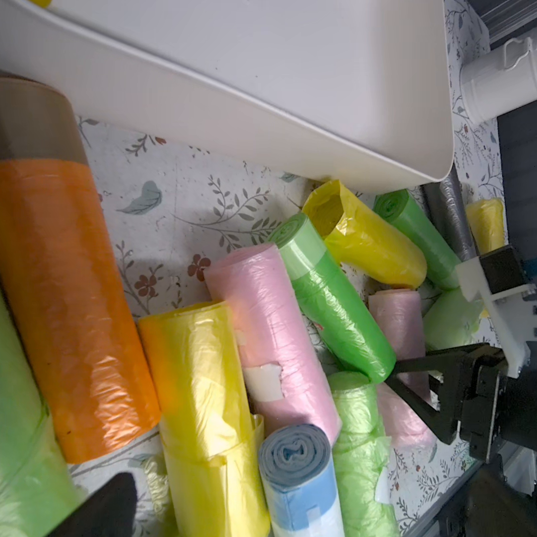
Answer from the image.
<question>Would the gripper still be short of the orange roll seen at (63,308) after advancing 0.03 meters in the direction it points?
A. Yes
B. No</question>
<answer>A</answer>
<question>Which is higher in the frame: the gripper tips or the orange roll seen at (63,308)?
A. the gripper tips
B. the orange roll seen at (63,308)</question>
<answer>B</answer>
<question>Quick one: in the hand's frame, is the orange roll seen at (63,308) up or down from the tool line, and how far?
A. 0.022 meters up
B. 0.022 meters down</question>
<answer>A</answer>
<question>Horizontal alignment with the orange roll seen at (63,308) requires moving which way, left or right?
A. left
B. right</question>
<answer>A</answer>
